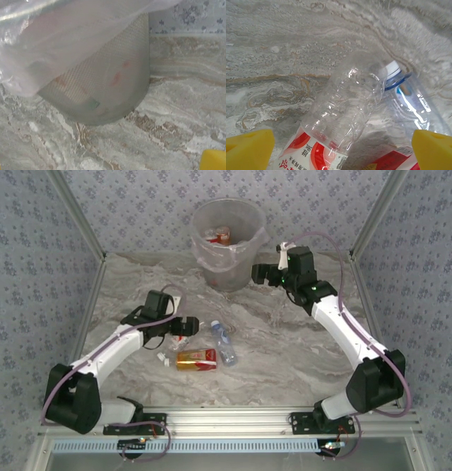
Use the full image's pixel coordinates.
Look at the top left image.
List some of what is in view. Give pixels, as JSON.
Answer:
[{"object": "thin clear liner", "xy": [34, 36]}]

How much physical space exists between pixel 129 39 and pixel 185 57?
224 millimetres

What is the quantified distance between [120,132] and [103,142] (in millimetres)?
37

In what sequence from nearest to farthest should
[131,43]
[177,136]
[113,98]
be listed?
1. [131,43]
2. [113,98]
3. [177,136]

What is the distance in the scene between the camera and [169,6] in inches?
8.95

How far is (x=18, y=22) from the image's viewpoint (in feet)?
0.461

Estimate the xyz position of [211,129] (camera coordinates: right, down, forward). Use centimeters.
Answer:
(15.9, 7.2, 34.2)

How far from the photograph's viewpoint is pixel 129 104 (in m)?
0.364

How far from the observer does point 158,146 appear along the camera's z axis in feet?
1.133

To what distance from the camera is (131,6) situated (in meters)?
0.183

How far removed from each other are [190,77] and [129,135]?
15.9 cm

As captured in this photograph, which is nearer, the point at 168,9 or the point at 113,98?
the point at 113,98

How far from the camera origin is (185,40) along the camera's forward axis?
448mm

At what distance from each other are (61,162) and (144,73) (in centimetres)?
21.8

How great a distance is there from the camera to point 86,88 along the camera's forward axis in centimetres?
27.7

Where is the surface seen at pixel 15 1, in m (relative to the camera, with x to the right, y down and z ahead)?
(-0.160, -0.136, 0.321)

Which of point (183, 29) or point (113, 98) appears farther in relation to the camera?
point (183, 29)

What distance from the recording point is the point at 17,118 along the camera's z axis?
1.430 feet
